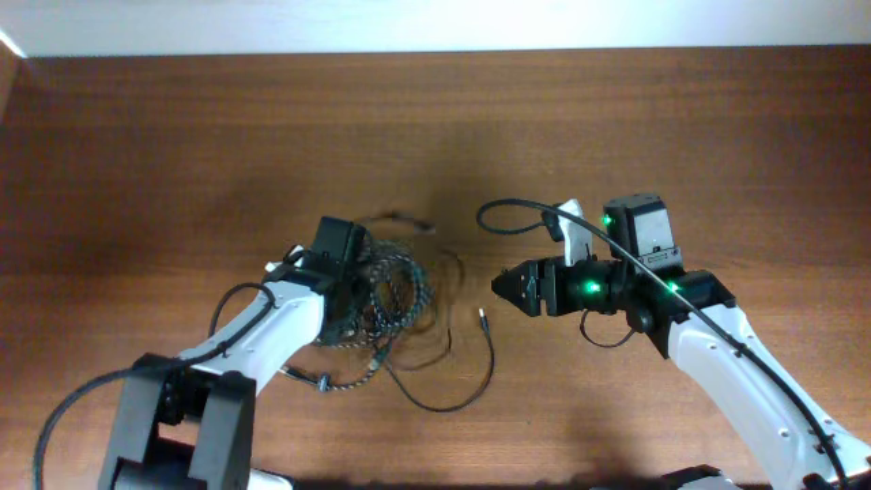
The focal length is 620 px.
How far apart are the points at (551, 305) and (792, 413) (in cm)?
28.0
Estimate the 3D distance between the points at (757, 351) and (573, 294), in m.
0.224
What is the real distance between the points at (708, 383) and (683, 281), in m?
0.102
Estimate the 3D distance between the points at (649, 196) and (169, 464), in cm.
51.3
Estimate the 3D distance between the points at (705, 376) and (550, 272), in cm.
20.9
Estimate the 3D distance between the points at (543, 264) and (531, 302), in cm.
4.6
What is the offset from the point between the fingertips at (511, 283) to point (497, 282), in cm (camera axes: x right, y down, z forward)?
-2.1, -0.4, -3.2
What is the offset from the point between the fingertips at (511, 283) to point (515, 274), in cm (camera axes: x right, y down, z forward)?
-0.2, -1.5, -6.0
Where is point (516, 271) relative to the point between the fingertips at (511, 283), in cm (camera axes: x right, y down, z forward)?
-0.1, -1.8, -6.3
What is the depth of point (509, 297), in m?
0.753
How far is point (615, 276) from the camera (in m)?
0.676
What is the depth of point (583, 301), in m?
0.706
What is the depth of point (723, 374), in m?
0.512
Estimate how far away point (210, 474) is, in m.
0.442
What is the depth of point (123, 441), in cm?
45.1
